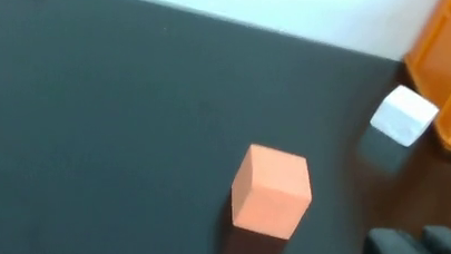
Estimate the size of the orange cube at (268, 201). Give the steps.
Physical span ≈ 5.2 cm
Endpoints: (260, 233), (283, 151)
Apparent span = √((283 − 260)² + (233 − 151)²) = 85 px
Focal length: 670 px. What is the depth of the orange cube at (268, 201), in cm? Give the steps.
Depth = focal length × physical span / apparent span = 670 × 5.2 / 85 = 41.0 cm
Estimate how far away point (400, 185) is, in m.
0.49
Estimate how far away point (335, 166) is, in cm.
48.8
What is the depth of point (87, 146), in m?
0.43
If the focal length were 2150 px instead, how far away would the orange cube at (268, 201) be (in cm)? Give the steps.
Depth = focal length × physical span / apparent span = 2150 × 5.2 / 85 = 131.5 cm
